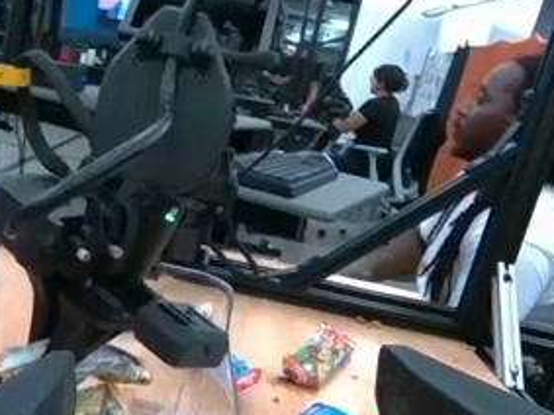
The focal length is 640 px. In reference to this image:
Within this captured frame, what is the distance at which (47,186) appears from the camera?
0.315 m

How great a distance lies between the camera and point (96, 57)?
1293mm

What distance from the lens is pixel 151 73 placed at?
266 mm

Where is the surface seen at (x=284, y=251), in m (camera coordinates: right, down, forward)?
(0.008, 0.076, 1.086)

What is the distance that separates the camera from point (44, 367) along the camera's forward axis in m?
0.091

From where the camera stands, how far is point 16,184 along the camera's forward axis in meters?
0.313

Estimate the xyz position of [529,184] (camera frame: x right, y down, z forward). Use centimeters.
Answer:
(28.0, -2.3, 78.3)

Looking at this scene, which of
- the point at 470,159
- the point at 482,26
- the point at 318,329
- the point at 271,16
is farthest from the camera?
the point at 482,26

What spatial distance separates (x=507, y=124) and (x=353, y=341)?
33.49 inches

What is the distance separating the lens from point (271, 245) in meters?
1.083

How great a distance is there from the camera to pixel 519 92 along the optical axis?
1.391 metres

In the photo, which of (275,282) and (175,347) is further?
(275,282)

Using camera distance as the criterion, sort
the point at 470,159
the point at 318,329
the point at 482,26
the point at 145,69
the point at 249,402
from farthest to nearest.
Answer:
the point at 482,26
the point at 470,159
the point at 318,329
the point at 249,402
the point at 145,69

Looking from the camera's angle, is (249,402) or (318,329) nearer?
(249,402)

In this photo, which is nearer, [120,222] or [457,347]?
[120,222]

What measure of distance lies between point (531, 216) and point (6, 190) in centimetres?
64.5

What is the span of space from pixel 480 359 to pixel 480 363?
1.5cm

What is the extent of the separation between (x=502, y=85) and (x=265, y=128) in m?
0.487

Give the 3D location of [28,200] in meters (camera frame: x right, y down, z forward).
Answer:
(-0.120, -0.004, 0.292)

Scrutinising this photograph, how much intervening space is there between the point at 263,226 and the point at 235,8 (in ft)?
2.480

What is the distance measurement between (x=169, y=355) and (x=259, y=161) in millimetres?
946

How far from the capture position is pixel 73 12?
115.2 cm

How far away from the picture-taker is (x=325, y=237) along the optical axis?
1.077 metres
